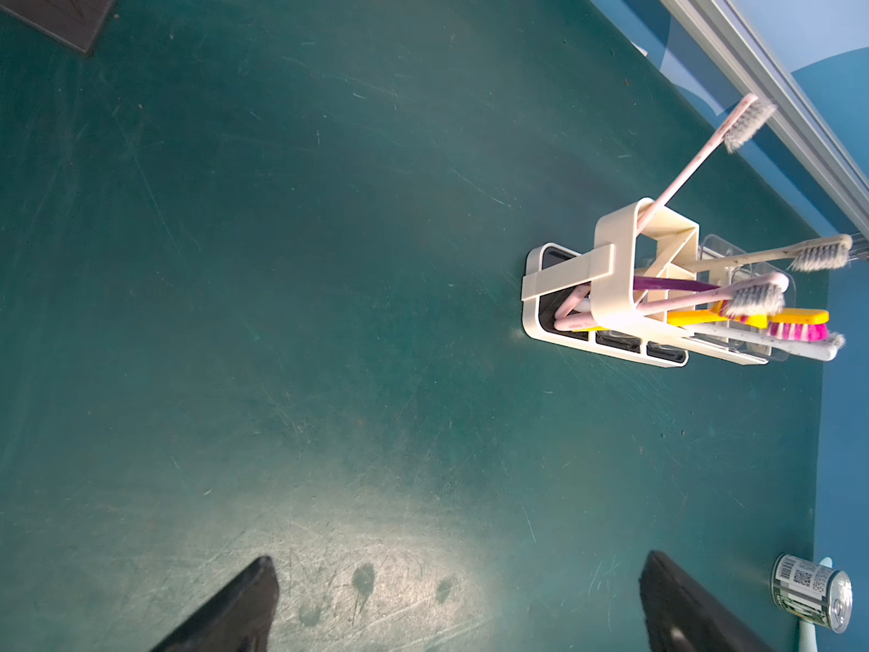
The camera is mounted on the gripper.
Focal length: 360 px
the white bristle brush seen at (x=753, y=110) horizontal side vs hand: right
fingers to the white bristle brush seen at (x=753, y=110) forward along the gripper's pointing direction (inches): 6.2
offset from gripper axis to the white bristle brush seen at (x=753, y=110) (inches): 6.0 right, then 4.3 up
